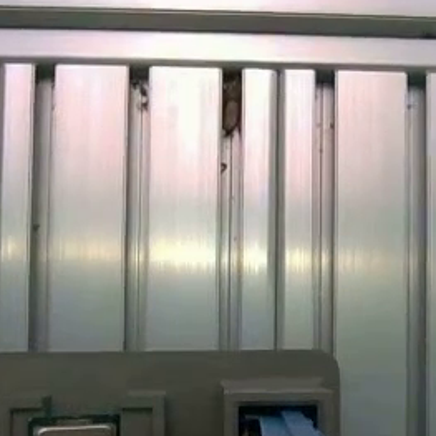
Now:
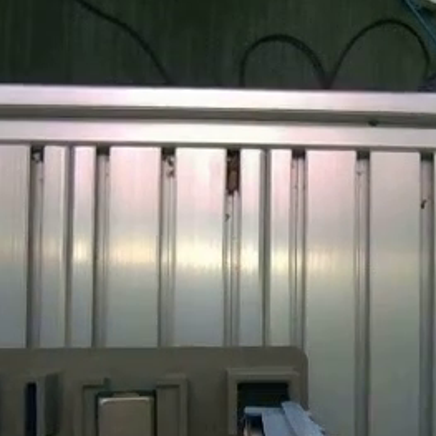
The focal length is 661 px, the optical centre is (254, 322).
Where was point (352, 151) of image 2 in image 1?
[401, 73]
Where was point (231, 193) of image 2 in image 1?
[229, 133]
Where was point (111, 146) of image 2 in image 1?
[57, 65]
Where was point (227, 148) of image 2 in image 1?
[224, 68]
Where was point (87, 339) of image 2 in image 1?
[20, 341]
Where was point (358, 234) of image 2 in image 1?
[410, 192]
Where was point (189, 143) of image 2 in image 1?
[169, 60]
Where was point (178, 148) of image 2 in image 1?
[153, 67]
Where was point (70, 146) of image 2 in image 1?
out of view
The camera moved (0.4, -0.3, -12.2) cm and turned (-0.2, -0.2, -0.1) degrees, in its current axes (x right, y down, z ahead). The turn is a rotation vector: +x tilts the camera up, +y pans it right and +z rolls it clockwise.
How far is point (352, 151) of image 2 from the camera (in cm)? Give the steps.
Same point in image 1: (401, 73)
Lens distortion: small
With the camera's turn undone = (401, 73) rotated by (0.2, 0.2, 0.1) degrees = (404, 70)
Shift in y = 70 − 151 = -81 px
Pixels from centre = 70 − 322 = -252 px
Depth = (focal length × move down − pixels from centre × move ahead) ÷ shift = (661 × (-0.3) − (-252) × (-12.2)) ÷ (-81) = (-198.3 − 3074.4) ÷ (-81) = -3272.7 ÷ (-81) = 40.4 cm
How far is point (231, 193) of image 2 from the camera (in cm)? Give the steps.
Same point in image 1: (229, 133)
Lens distortion: small
With the camera's turn undone = (229, 133) rotated by (0.2, 0.2, 0.1) degrees = (232, 130)
Shift in y = 130 − 193 = -63 px
Pixels from centre = 130 − 322 = -192 px
Depth = (focal length × move down − pixels from centre × move ahead) ÷ shift = (661 × (-0.3) − (-192) × (-12.2)) ÷ (-63) = (-198.3 − 2342.4) ÷ (-63) = -2540.7 ÷ (-63) = 40.3 cm
